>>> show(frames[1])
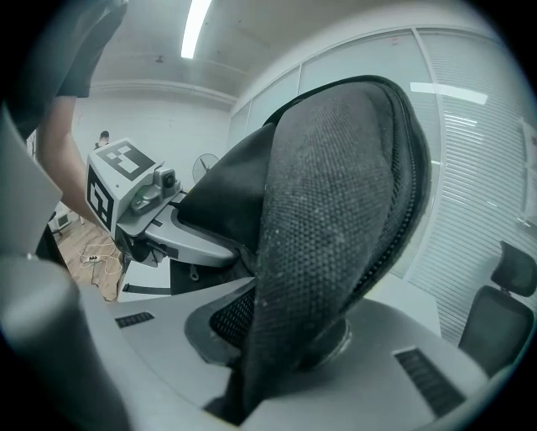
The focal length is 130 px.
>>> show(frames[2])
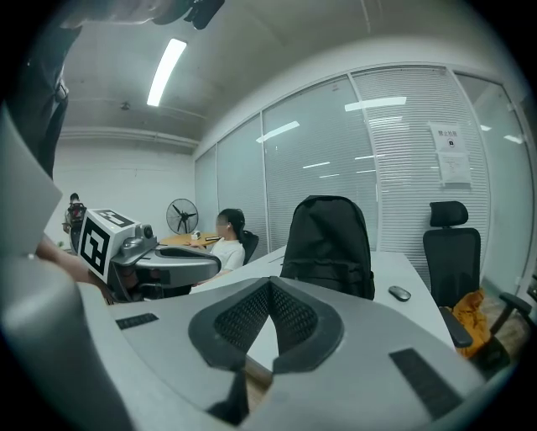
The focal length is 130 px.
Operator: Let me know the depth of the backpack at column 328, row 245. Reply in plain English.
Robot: 1.2 feet.
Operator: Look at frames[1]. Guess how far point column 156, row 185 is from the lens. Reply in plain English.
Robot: About 0.4 feet from the camera.
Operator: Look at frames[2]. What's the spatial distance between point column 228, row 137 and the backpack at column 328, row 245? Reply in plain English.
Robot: Just about 6.9 feet.
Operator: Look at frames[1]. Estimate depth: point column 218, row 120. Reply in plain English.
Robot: Estimated at 7.7 feet.
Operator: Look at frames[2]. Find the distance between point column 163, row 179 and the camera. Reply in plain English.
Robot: It's roughly 7.3 feet from the lens.
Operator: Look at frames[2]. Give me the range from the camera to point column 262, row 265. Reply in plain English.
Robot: Estimated at 2.6 feet.
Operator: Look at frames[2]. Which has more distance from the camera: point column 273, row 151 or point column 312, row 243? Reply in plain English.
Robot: Point column 273, row 151 is further away.
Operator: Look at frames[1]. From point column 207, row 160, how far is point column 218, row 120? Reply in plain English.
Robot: I get 3.3 feet.
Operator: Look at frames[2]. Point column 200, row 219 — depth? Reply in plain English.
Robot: 8.3 feet or so.
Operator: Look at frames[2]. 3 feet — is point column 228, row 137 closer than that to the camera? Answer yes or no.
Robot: No.
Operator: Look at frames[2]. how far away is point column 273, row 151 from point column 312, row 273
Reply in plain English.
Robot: I'd say 4.3 feet.
